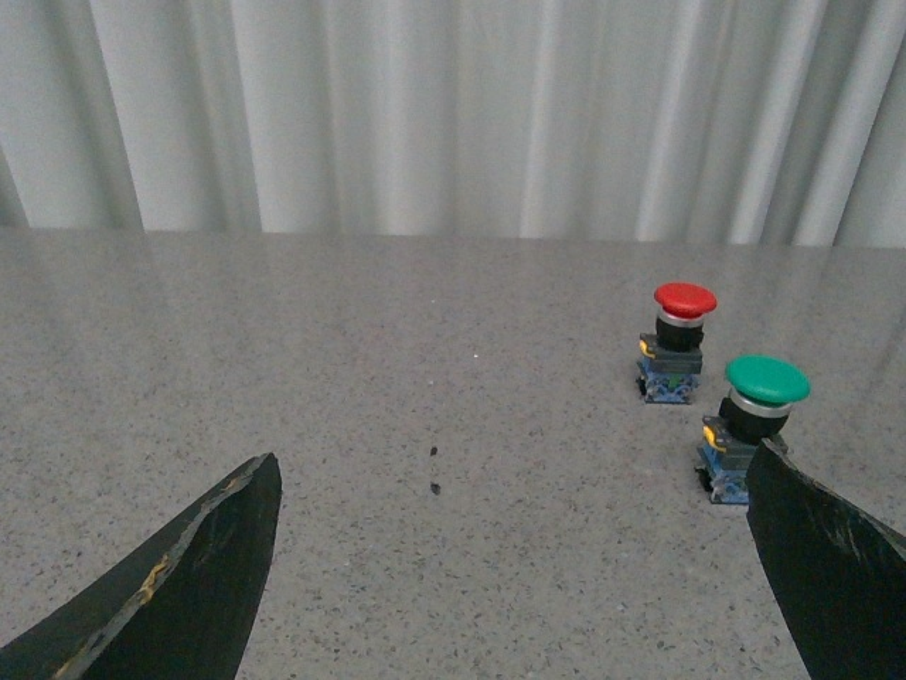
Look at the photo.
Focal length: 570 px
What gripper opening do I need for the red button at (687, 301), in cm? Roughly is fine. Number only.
4
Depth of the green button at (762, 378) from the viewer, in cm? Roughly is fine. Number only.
27
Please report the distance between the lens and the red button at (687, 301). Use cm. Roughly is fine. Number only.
35
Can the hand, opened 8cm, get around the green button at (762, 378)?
Yep
